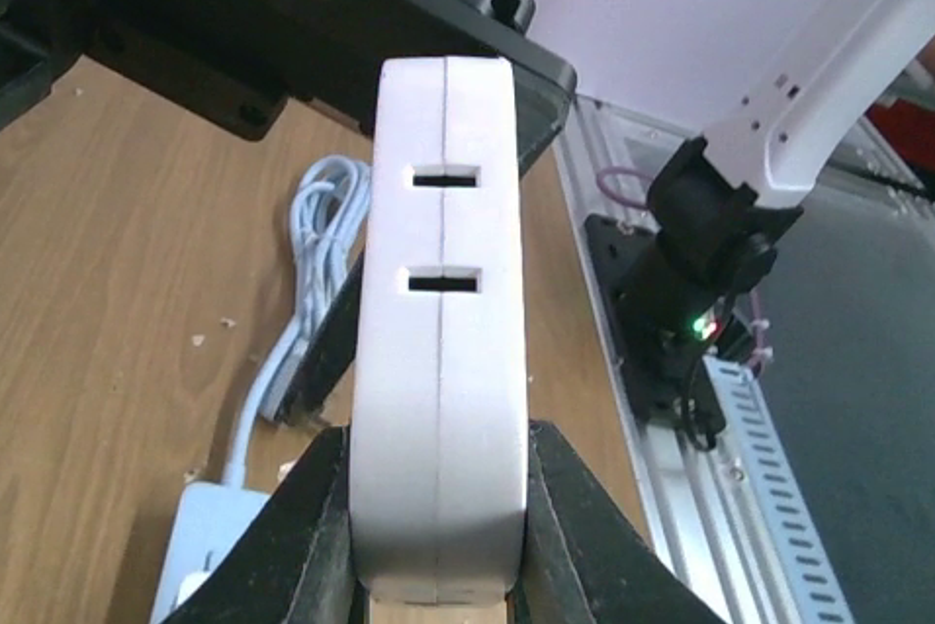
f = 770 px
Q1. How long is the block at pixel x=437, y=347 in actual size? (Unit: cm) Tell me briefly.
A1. Looks like 6.0cm.

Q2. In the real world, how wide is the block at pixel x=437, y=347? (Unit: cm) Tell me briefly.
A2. 1.6cm or so.

